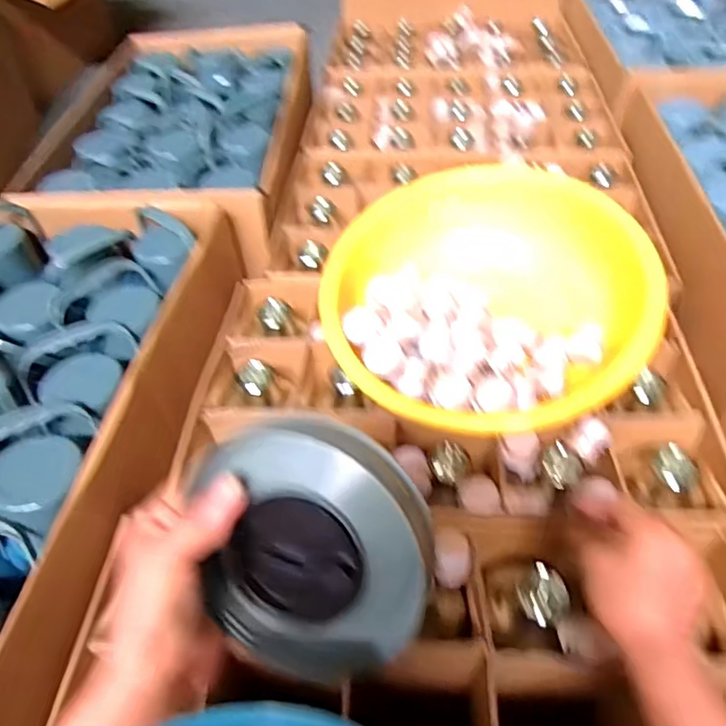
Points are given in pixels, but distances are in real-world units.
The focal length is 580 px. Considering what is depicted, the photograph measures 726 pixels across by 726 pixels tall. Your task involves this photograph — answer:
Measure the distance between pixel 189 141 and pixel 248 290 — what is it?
401mm

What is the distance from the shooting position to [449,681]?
552mm

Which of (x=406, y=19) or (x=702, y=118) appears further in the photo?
(x=406, y=19)

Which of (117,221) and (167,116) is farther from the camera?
(167,116)

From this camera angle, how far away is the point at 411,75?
1286mm

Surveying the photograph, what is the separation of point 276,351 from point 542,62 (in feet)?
3.293

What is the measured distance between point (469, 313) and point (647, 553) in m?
0.348

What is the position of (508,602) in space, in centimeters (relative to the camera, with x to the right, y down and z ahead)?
(13.8, 22.8, 54.9)

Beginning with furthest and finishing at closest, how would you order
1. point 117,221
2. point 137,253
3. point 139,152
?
point 139,152
point 117,221
point 137,253

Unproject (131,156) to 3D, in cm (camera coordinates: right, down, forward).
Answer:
(-41.0, -36.5, 101.9)

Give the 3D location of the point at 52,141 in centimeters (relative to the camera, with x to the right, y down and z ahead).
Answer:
(-53.9, -38.4, 100.2)

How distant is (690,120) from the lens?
1.007 metres

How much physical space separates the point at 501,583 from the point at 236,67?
114.8 cm

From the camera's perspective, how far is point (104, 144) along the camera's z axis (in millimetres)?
1023

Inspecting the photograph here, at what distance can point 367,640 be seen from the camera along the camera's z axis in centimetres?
28.4

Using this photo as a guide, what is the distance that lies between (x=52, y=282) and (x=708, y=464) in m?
0.849

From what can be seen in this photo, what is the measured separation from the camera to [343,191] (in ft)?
3.299

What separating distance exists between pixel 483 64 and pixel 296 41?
42.2 centimetres

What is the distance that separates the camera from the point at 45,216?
0.888 metres

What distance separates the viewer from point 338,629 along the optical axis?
0.946 ft

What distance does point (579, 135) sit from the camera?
108.3 centimetres

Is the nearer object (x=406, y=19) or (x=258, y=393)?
(x=258, y=393)

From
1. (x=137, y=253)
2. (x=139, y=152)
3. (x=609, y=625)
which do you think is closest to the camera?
(x=609, y=625)
